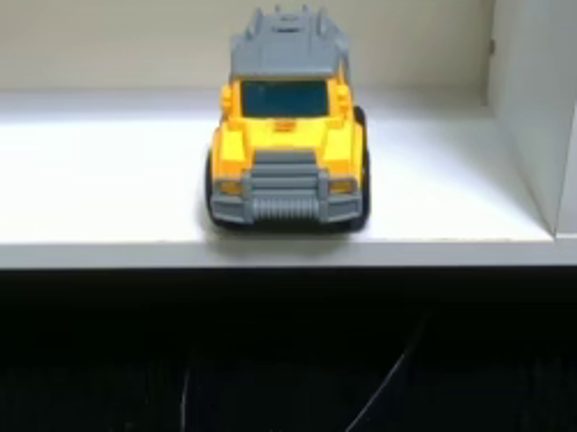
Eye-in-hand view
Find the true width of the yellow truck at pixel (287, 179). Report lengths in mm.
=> 54
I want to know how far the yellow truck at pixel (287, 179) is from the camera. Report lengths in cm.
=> 26.8
